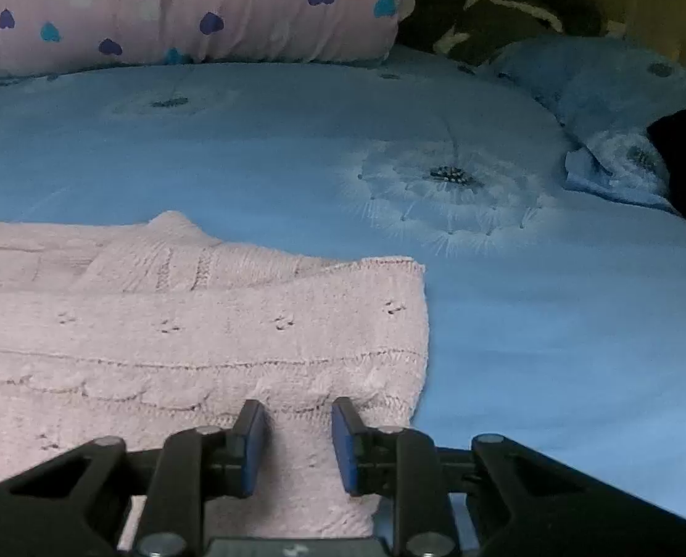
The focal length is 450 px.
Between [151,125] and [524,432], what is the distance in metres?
0.449

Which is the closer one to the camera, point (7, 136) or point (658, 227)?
point (658, 227)

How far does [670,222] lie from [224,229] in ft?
1.255

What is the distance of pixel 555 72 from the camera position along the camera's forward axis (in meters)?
0.646

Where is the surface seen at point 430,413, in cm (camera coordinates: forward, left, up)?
(17.3, -3.5, -5.2)

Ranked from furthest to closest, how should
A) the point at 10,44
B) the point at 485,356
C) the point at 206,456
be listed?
the point at 10,44
the point at 485,356
the point at 206,456

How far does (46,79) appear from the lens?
2.146 ft

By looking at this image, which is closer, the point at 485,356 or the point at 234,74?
the point at 485,356

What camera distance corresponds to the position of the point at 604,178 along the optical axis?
0.384 m

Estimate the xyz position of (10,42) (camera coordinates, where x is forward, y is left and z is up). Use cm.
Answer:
(59.2, 59.0, 44.9)

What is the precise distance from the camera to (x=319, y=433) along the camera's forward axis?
5.44 inches

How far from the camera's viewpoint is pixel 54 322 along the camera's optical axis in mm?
182

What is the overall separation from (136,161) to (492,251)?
28.8 cm

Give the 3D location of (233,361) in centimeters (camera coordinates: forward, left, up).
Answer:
(17.2, 4.2, -3.2)

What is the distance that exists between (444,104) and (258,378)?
0.503 m

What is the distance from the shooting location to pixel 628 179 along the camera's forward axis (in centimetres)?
37.3

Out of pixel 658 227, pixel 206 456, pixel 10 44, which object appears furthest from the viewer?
pixel 10 44

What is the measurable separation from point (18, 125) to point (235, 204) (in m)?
0.402

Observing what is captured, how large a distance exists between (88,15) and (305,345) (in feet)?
2.449

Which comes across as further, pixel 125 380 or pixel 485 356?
pixel 485 356

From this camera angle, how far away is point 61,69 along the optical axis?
26.20 inches

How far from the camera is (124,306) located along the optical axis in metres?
0.194

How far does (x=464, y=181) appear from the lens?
35.2 cm
